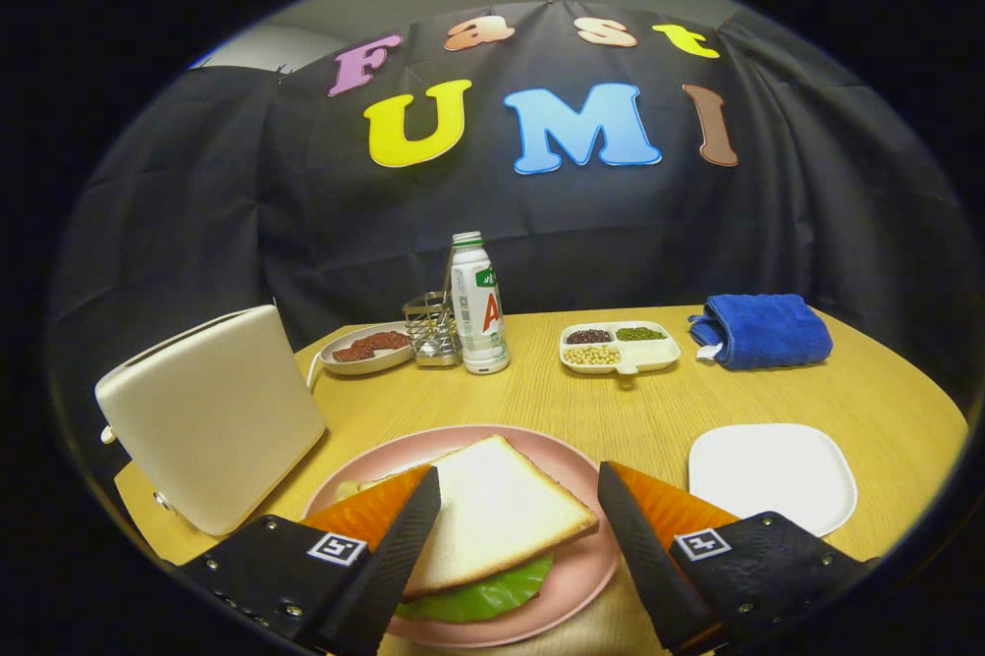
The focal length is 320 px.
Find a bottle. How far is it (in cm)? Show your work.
Position in the image: (477, 306)
Endpoints: (453, 308), (500, 300)
Size in pixels = √((500 - 453)² + (308 - 300)²) = 48 px
Actual size ≈ 6.3 cm
Depth = focal length × actual size / size in pixels = 320 × 6.3 / 48 = 42.0 cm
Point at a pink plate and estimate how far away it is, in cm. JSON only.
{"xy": [572, 577], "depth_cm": 12.7}
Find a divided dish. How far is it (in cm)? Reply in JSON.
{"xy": [620, 348], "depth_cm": 43.1}
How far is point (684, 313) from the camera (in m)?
0.57
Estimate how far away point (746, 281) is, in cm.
67.5
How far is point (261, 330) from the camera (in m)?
0.21
